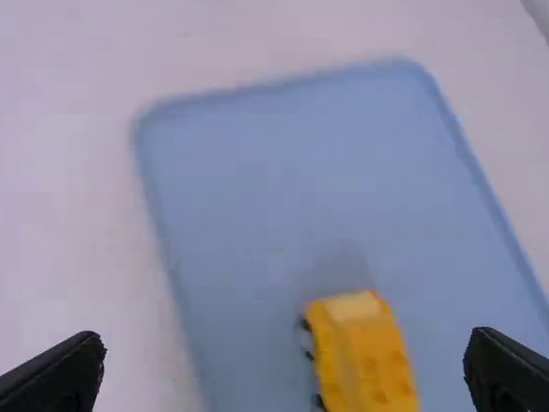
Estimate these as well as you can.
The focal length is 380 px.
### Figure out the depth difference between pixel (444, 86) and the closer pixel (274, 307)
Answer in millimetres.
89 mm.

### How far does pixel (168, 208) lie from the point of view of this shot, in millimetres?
265 mm.

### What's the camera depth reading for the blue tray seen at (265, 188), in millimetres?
283 mm.

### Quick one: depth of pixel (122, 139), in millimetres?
279 mm.

